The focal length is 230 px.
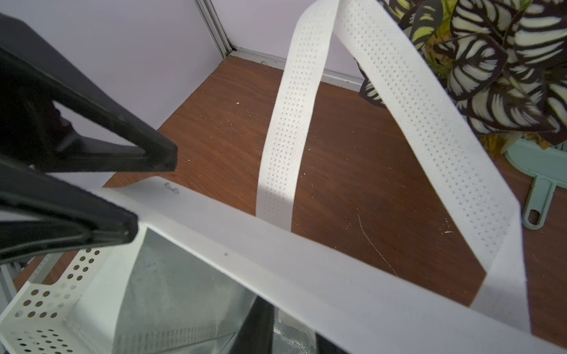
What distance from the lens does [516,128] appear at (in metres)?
0.151

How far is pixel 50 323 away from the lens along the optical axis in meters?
0.386

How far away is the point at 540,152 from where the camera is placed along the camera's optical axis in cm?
34.2

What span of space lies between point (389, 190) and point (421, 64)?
11.82 inches

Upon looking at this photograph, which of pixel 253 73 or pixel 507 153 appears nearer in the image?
pixel 507 153

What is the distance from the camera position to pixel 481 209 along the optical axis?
10.5 cm

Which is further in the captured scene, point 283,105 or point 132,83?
point 132,83

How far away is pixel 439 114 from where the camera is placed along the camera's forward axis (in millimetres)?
114

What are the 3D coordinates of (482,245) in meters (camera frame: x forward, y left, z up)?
(0.105, -0.092, -0.029)

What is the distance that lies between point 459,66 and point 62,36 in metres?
0.621

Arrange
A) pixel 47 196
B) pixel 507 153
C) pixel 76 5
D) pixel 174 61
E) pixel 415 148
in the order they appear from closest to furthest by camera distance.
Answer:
pixel 47 196
pixel 415 148
pixel 507 153
pixel 76 5
pixel 174 61

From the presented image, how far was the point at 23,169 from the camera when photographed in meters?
0.074

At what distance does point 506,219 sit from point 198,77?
73.7cm

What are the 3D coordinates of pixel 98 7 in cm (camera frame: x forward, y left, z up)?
(45.1, 36.3, 31.0)

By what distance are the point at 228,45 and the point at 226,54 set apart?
0.030m

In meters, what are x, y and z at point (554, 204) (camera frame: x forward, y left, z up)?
(0.319, -0.383, -0.036)

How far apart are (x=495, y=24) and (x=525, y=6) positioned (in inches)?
0.67

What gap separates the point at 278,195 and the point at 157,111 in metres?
0.623

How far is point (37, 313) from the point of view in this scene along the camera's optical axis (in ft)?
1.212

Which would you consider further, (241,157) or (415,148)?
(241,157)

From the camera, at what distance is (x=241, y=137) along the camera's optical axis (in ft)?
1.756

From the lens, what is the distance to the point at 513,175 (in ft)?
1.150

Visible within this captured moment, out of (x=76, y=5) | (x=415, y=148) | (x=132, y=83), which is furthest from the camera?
(x=132, y=83)
